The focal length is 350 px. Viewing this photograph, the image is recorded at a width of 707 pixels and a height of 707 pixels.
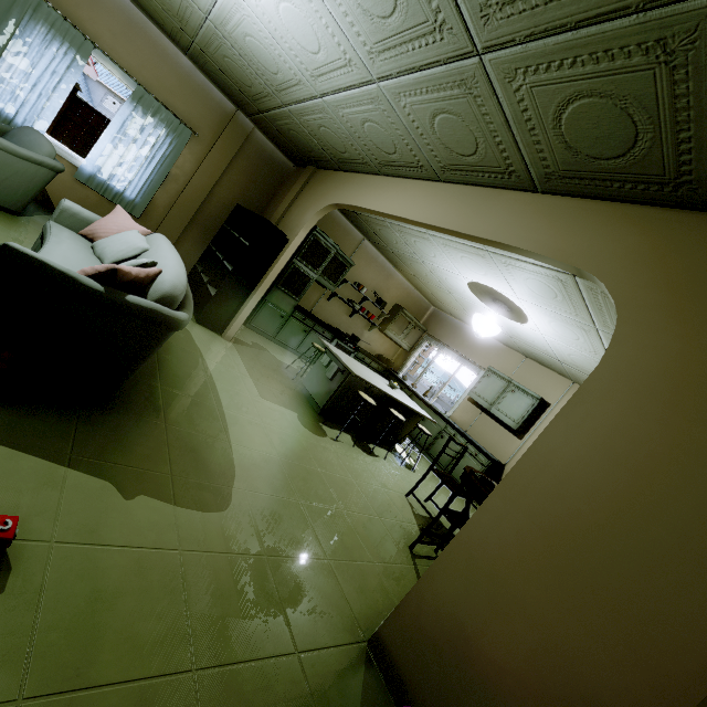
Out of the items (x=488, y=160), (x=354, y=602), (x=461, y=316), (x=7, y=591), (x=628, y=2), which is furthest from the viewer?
(x=461, y=316)

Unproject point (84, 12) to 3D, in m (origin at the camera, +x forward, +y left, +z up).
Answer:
(4.29, 3.26, 4.13)

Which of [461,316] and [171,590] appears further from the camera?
[461,316]

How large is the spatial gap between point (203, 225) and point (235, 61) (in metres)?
2.60

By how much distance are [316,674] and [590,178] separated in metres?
2.90

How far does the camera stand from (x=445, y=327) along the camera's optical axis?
877 centimetres

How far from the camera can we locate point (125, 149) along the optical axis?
4996 mm

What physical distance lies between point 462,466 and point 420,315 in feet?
13.6

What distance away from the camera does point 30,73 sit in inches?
168

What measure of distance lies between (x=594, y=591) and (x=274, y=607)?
142 cm

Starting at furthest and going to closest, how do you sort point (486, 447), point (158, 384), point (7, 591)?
1. point (486, 447)
2. point (158, 384)
3. point (7, 591)

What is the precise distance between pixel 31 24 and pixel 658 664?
7.45 metres

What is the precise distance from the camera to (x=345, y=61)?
8.50 ft

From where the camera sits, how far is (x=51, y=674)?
1029 millimetres

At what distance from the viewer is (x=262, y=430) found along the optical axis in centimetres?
330

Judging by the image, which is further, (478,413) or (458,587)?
(478,413)

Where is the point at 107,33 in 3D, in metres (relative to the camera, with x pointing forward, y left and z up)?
(4.45, 3.10, 4.03)

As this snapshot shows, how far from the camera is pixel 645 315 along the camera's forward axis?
1.72 meters

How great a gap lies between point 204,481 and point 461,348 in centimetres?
698

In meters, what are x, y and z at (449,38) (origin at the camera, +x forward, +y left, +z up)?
(1.84, -0.50, 1.64)

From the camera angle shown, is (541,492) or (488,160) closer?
(541,492)

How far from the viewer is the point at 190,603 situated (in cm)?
147

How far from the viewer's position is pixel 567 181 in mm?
2170
